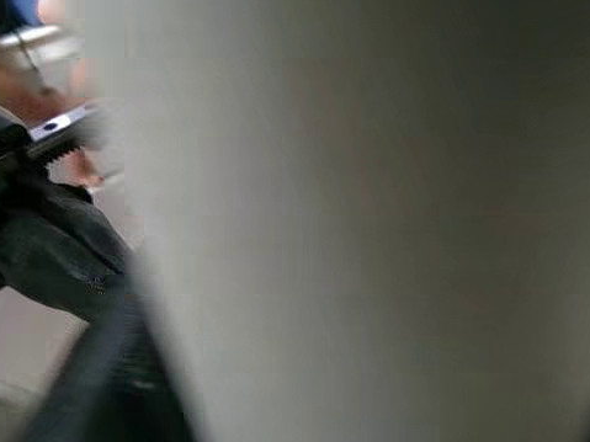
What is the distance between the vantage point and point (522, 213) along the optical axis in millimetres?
49

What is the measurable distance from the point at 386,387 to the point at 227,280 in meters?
0.021

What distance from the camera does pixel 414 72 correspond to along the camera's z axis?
4.3 cm

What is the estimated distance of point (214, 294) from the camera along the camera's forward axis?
0.183 ft

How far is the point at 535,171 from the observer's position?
0.153ft

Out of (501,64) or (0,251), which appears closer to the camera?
(501,64)

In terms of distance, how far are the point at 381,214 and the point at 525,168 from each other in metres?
0.014

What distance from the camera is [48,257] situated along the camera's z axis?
0.142 meters

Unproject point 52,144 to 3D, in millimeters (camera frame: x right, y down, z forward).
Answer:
(-78, -25, 159)

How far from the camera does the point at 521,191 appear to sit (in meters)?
0.047

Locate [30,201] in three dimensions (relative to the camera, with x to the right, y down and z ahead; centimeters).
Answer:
(-8.0, -0.6, 15.0)

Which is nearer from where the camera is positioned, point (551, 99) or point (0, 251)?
point (551, 99)

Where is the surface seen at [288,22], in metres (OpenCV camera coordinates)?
(0.000, -0.018, 0.044)

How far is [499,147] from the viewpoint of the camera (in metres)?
0.046

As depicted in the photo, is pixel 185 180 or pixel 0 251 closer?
pixel 185 180

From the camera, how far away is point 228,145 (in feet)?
0.162

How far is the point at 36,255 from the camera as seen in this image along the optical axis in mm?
142

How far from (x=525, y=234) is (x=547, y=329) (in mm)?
12
